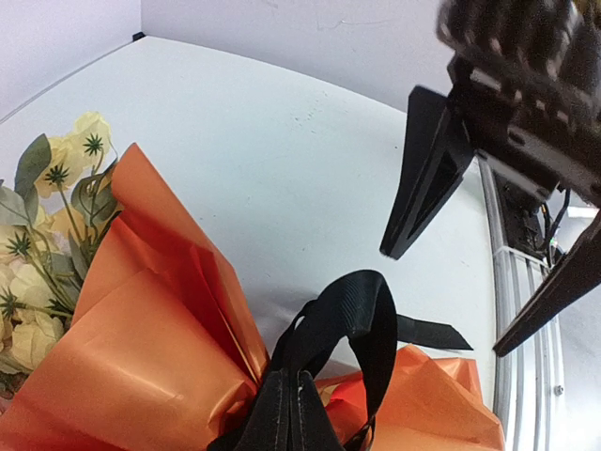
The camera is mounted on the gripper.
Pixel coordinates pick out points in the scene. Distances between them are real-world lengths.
How far from pixel 353,166 is pixel 37,208?
Answer:
~342 millimetres.
Measure the straight-line distance from pixel 66,370 to pixel 96,396.
Answer:
~17 millimetres.
Tell me how far it is between pixel 430,45 and pixel 226,320.
Answer:
~532 millimetres.
